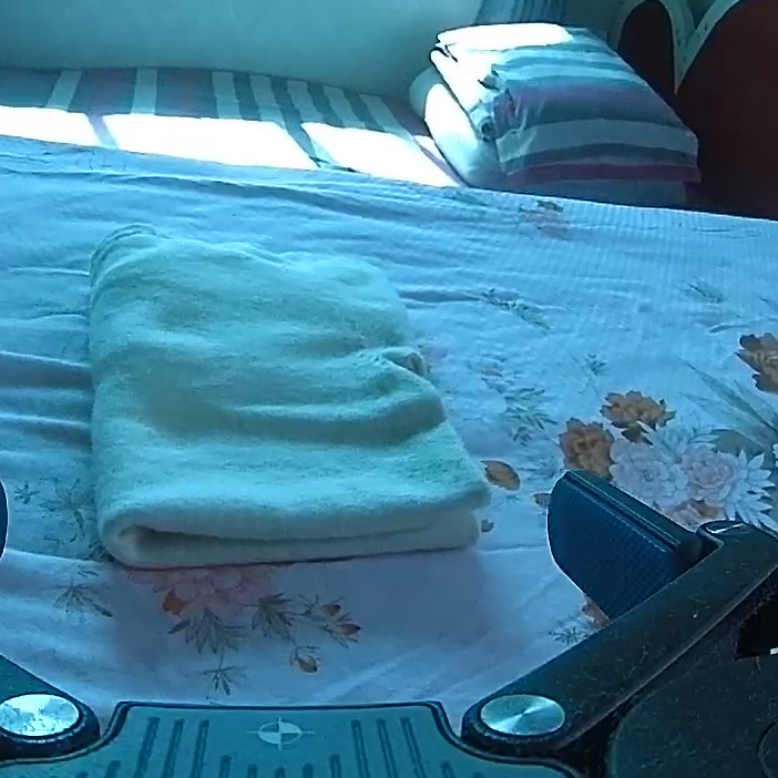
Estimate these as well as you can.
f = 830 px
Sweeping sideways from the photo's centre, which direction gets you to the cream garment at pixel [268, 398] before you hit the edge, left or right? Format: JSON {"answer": "left"}
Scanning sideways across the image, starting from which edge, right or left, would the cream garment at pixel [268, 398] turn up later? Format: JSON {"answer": "right"}
